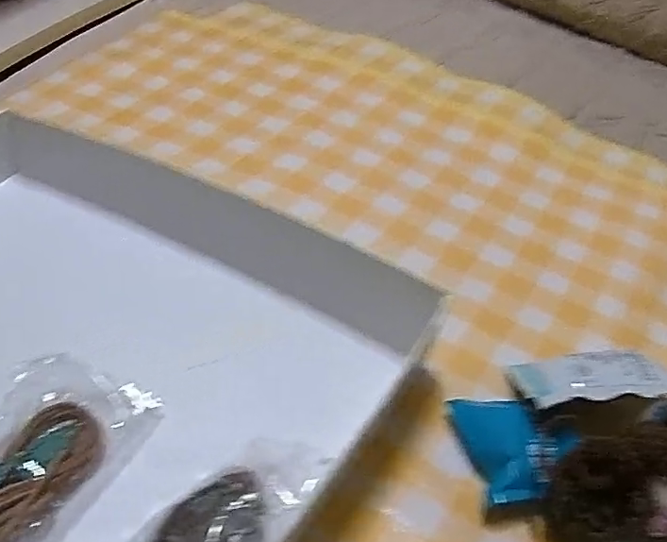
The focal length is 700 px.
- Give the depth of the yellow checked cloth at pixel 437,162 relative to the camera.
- The yellow checked cloth at pixel 437,162 lies at roughly 51.5 cm from the camera.
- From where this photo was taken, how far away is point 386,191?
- The z-distance from the camera to point 386,191 is 48.2 cm.
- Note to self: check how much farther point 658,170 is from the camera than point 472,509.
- The front-to-back separation from point 472,509 back to point 658,170 is 24.6 cm.
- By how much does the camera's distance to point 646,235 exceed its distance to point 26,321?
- The depth of point 646,235 exceeds that of point 26,321 by 12.2 cm.
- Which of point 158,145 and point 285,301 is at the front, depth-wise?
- Of point 158,145 and point 285,301, the one in front from the camera's view is point 285,301.
